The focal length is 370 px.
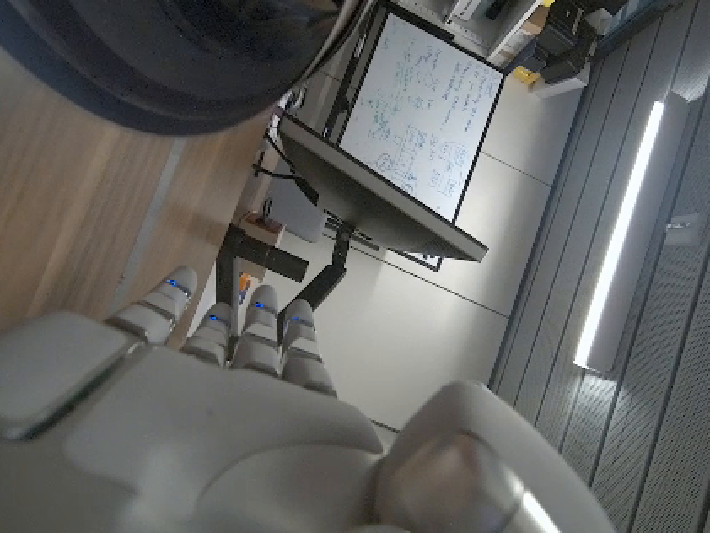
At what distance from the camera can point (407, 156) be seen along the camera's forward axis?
201.8cm

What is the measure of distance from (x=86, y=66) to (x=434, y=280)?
2154mm

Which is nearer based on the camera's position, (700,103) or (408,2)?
(700,103)

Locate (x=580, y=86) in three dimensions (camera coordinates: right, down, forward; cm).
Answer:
(141.4, -104.0, 248.3)

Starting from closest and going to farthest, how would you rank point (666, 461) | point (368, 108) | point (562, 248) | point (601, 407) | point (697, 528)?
1. point (697, 528)
2. point (666, 461)
3. point (601, 407)
4. point (368, 108)
5. point (562, 248)

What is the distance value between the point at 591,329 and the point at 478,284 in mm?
684

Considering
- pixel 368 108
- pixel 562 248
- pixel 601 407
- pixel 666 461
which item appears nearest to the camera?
pixel 666 461

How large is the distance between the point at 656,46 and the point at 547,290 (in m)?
1.36

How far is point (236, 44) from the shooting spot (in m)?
0.16

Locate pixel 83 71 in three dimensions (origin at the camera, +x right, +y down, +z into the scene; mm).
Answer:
(-74, -49, 98)

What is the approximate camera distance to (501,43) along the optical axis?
2.10 m

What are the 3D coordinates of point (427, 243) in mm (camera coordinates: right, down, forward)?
(120, -34, 638)

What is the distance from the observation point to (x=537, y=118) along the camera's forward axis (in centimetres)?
247.6

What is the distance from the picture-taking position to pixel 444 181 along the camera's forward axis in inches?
80.45

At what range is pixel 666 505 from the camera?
1292 mm

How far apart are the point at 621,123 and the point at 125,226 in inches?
104.65

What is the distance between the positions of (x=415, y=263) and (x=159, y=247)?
1931mm

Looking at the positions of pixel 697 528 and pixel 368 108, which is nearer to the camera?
pixel 697 528

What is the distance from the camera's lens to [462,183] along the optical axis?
2.06m

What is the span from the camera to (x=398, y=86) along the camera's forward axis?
6.632ft

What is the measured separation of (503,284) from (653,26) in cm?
157.9

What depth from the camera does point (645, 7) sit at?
2260 millimetres

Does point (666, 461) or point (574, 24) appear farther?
point (574, 24)
